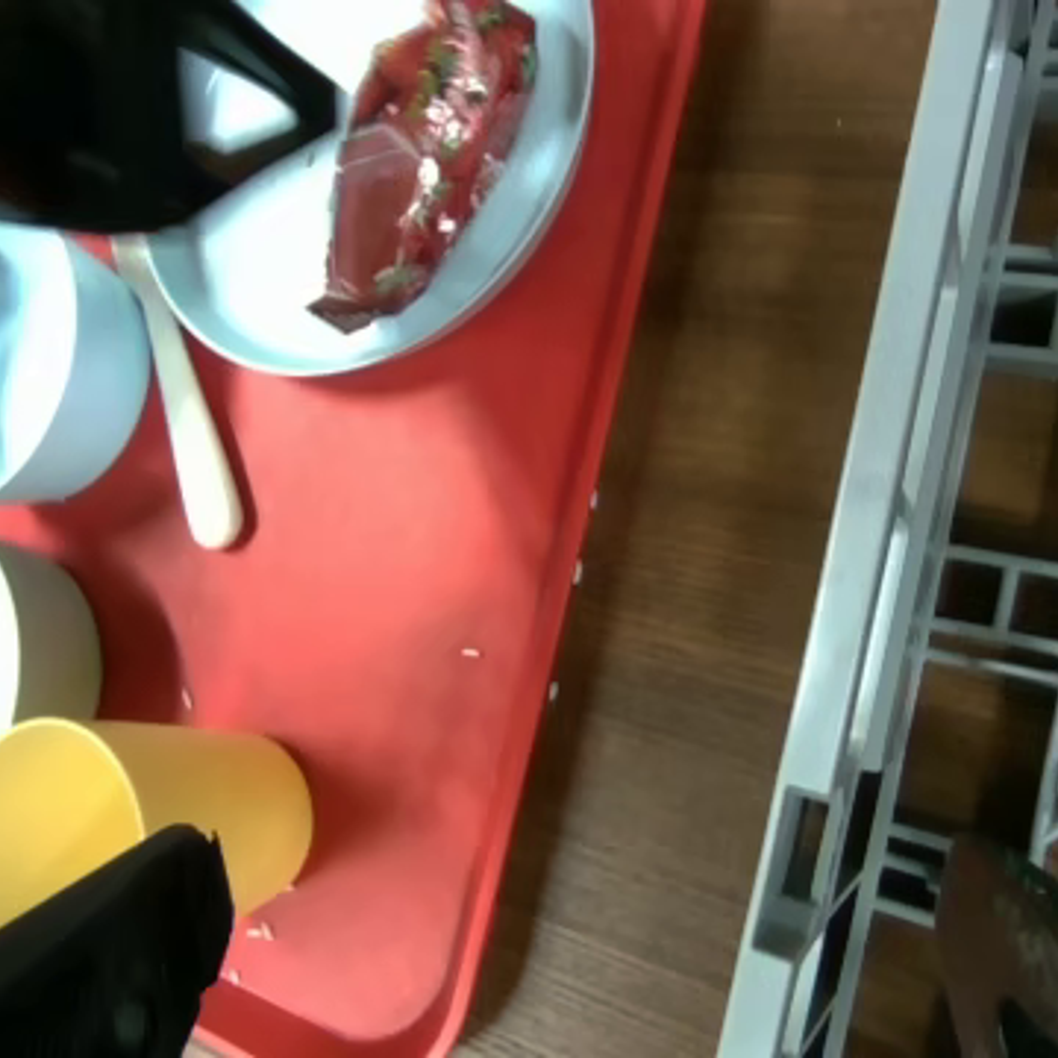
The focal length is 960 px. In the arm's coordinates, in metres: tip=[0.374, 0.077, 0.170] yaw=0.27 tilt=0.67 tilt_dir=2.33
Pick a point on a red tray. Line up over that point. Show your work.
Red tray: at (351, 636)
Going straight down, the gripper lands at: (804, 744)
Gap right in the picture ≈ -0.149 m
Gap up in the picture ≈ 0.031 m
Picture right, in the arm's axes = (cos(yaw), sin(yaw)) = (cos(0.27), sin(0.27)) = (0.964, 0.267)
Picture up, in the arm's axes = (-sin(yaw), cos(yaw)) = (-0.267, 0.964)
Move = gap right × picture right + gap up × picture up = -0.149 × (0.964, 0.267) + 0.031 × (-0.267, 0.964) = (-0.152, -0.010) m
New position = tip + move = (0.374, 0.077) + (-0.152, -0.010) = (0.222, 0.067) m
Distance to move = √((-0.152)² + (-0.010)²) = 0.152 m
Lined up to begin with (within 0.02 m)? 0.152 ≥ 0.02, so no
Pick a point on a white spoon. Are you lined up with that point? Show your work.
White spoon: at (207, 483)
Going straight down, the gripper lands at: (804, 744)
Gap right in the picture ≈ -0.206 m
Gap up in the picture ≈ 0.086 m
Picture right, in the arm's axes = (cos(yaw), sin(yaw)) = (cos(0.27), sin(0.27)) = (0.964, 0.267)
Picture up, in the arm's axes = (-sin(yaw), cos(yaw)) = (-0.267, 0.964)
Move = gap right × picture right + gap up × picture up = -0.206 × (0.964, 0.267) + 0.086 × (-0.267, 0.964) = (-0.222, 0.028) m
New position = tip + move = (0.374, 0.077) + (-0.222, 0.028) = (0.152, 0.105) m
Distance to move = √((-0.222)² + 0.028²) = 0.224 m
Lined up (within 0.02 m)? 0.224 ≥ 0.02, so no
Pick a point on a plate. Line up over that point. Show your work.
Plate: at (239, 263)
Going straight down, the gripper lands at: (804, 744)
Gap right in the picture ≈ -0.202 m
Gap up in the picture ≈ 0.171 m
Picture right, in the arm's axes = (cos(yaw), sin(yaw)) = (cos(0.27), sin(0.27)) = (0.964, 0.267)
Picture up, in the arm's axes = (-sin(yaw), cos(yaw)) = (-0.267, 0.964)
Move = gap right × picture right + gap up × picture up = -0.202 × (0.964, 0.267) + 0.171 × (-0.267, 0.964) = (-0.240, 0.111) m
New position = tip + move = (0.374, 0.077) + (-0.240, 0.111) = (0.134, 0.188) m
Distance to move = √((-0.240)² + 0.111²) = 0.264 m
Lined up to begin with (within 0.02 m)? 0.264 ≥ 0.02, so no
